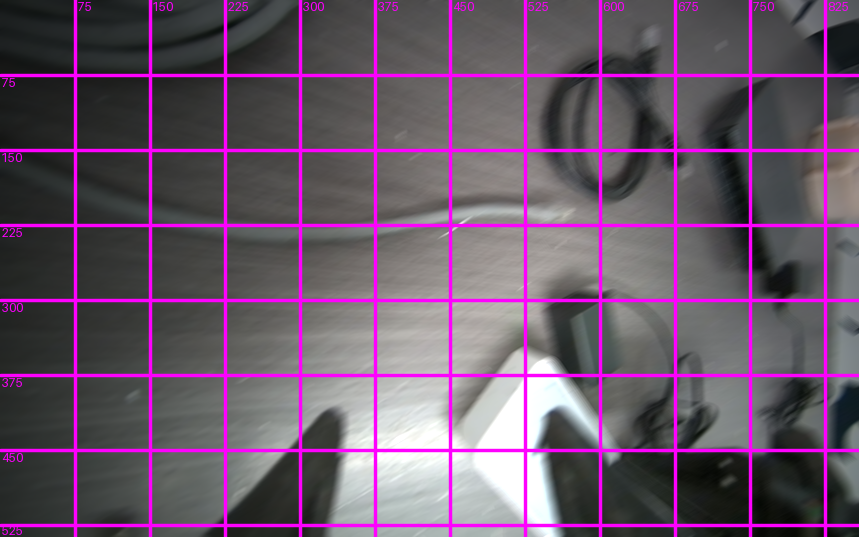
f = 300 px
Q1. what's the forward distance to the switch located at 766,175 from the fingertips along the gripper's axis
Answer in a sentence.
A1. The approach-axis offset between the TCP and the switch located at 766,175 is 23.8 centimeters.

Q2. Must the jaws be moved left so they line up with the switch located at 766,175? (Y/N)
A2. N

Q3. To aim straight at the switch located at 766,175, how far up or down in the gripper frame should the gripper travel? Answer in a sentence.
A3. Looking through the wrist camera, the vertical separation between the gripper's forward line and the switch located at 766,175 is 2.0 centimeters up.

